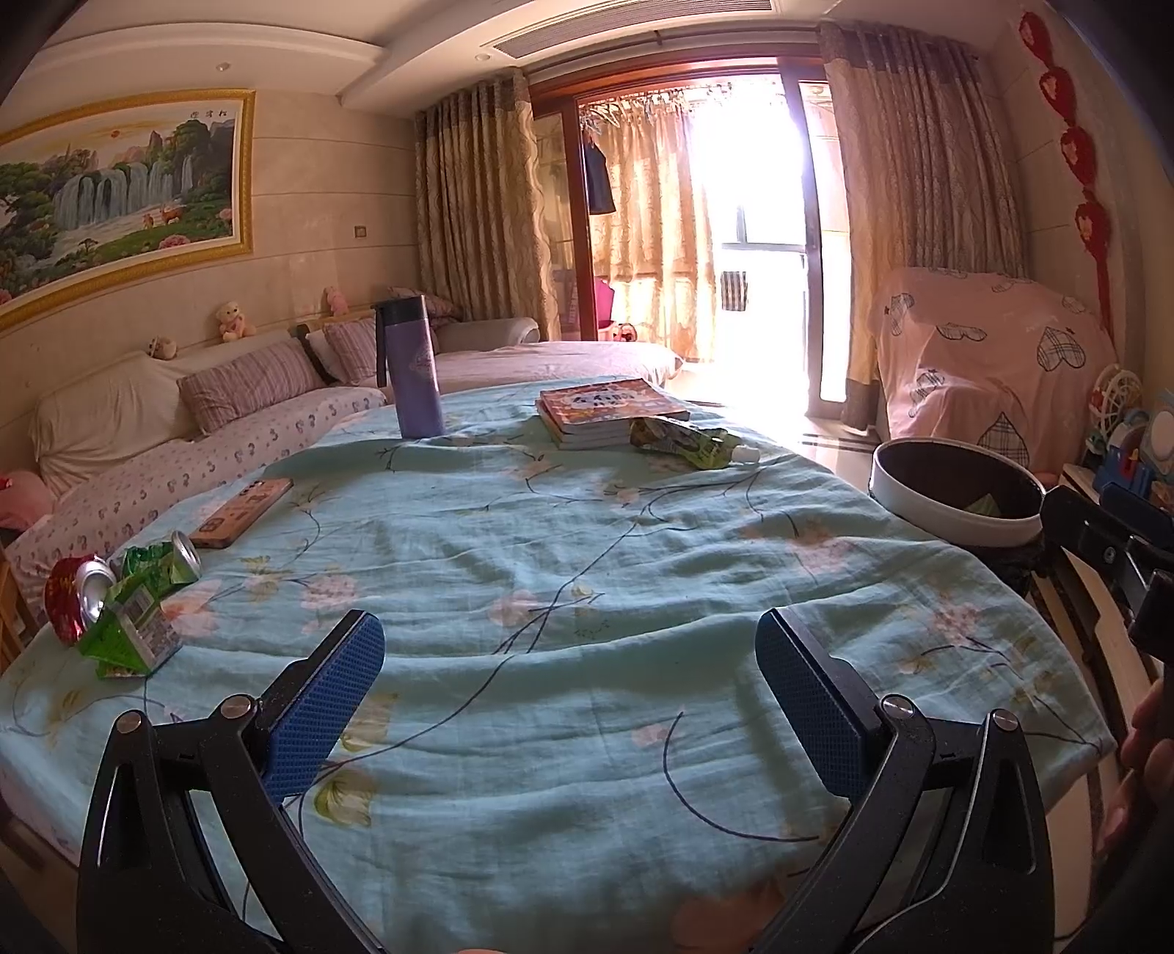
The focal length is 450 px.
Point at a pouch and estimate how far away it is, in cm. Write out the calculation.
Position in the image: (687, 442)
Edge pixels: (629, 432), (759, 458)
Size in pixels = √((759 - 629)² + (458 - 432)²) = 133 px
True size ≈ 14.0 cm
Distance = focal length × true size / size in pixels = 450 × 14.0 / 133 = 47.4 cm
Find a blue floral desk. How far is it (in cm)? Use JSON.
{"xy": [588, 573], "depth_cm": 30.1}
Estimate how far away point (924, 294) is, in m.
1.272
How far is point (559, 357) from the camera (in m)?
1.879
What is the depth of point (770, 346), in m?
3.225
